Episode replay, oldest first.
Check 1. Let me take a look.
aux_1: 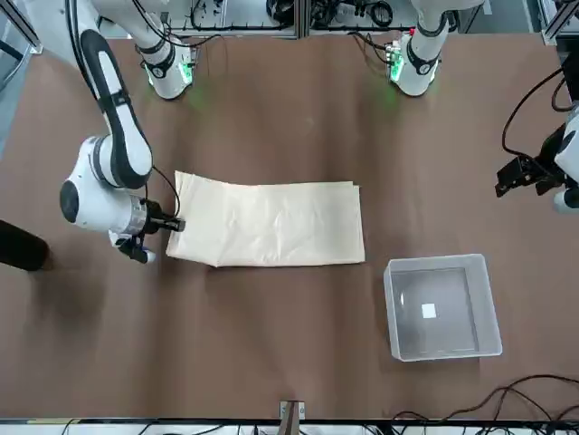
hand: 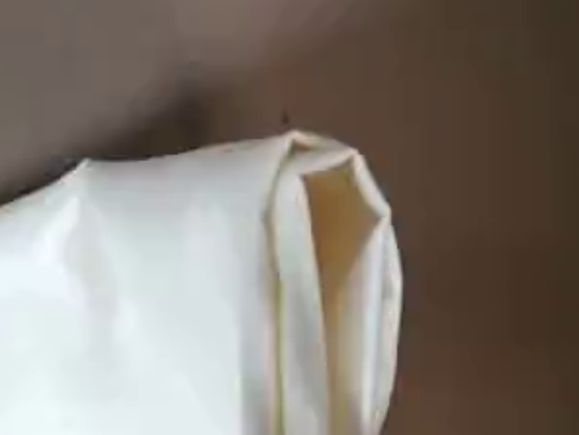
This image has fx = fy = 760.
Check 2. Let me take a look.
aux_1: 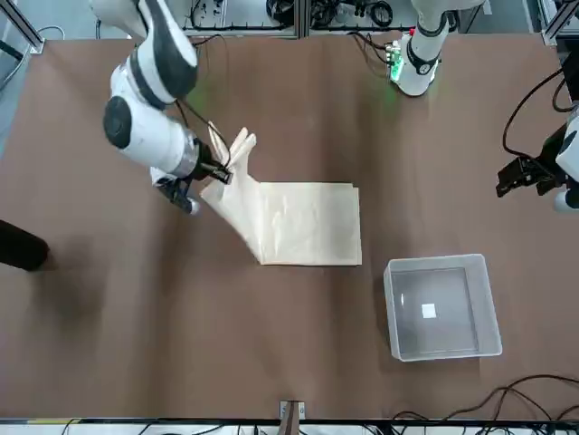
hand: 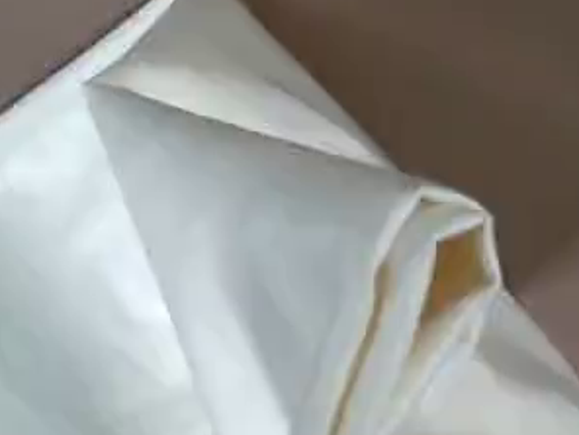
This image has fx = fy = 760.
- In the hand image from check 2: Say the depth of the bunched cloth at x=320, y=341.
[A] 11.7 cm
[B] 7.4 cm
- A
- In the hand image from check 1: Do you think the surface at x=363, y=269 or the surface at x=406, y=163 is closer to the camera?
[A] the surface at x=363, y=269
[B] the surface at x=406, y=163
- A
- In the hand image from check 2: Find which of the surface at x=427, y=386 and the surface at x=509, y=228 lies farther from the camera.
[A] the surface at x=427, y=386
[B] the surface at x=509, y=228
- B
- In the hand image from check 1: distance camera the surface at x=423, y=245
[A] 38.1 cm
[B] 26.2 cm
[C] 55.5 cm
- B
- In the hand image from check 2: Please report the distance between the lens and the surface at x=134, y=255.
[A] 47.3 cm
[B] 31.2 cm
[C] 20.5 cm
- A
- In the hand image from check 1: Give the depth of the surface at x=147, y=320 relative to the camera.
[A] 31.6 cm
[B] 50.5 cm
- A
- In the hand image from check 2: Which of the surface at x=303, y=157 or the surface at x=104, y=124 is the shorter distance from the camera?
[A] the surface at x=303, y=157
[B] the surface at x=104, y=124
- A
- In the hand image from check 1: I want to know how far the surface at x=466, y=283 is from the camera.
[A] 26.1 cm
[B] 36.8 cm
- A
